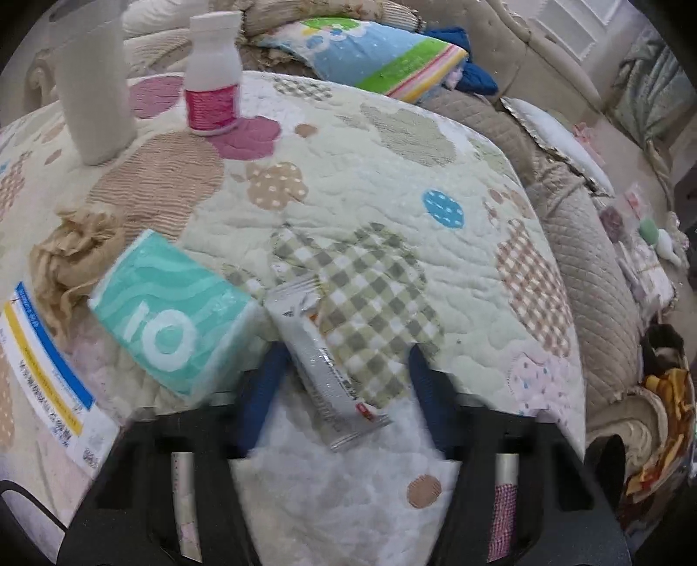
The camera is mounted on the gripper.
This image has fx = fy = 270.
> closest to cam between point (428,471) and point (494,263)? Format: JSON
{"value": "point (428,471)"}
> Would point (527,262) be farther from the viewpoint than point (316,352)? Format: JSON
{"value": true}
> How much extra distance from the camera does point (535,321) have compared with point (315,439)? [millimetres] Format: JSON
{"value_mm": 72}
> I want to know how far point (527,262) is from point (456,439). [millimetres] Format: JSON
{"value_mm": 218}
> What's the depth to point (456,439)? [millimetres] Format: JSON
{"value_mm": 63}
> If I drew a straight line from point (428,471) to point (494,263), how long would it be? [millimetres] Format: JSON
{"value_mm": 164}
